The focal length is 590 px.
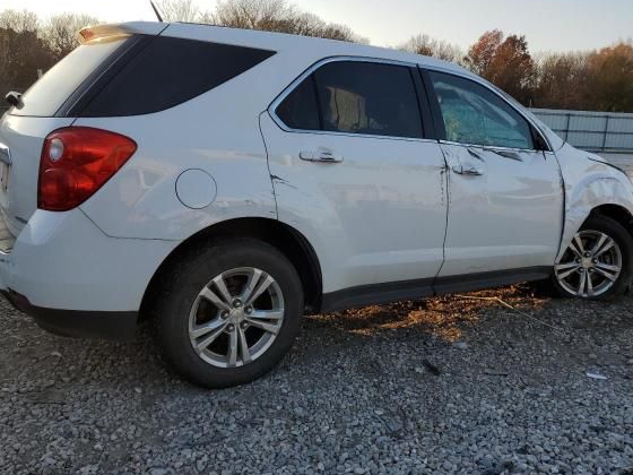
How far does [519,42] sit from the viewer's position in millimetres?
54515

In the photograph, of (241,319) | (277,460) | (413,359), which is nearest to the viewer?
(277,460)

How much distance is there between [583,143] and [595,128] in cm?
106

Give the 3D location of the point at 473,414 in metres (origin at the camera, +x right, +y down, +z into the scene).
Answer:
(0.81, 0.92, 3.06)

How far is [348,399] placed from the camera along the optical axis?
3.15 meters

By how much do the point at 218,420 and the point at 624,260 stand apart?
12.0 ft

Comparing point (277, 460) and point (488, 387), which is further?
point (488, 387)

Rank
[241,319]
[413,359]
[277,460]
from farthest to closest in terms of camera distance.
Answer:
[413,359], [241,319], [277,460]

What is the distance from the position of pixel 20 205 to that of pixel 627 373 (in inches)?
141

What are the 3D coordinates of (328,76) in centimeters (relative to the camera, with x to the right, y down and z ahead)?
(7, -92, 336)

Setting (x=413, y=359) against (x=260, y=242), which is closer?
(x=260, y=242)

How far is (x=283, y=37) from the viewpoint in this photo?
10.9ft

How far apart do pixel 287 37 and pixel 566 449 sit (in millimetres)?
2573

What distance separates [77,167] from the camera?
2.64m

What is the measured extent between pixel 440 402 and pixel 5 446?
6.96 feet

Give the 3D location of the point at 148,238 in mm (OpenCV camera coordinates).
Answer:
(-788, 3, 2748)

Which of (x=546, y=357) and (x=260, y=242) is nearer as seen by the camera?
(x=260, y=242)

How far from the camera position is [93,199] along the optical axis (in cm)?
265

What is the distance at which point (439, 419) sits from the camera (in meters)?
3.00

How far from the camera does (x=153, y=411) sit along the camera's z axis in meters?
2.93

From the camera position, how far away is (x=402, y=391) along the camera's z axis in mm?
3258

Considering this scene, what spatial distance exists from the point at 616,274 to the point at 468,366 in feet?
6.62

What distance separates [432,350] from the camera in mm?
3829
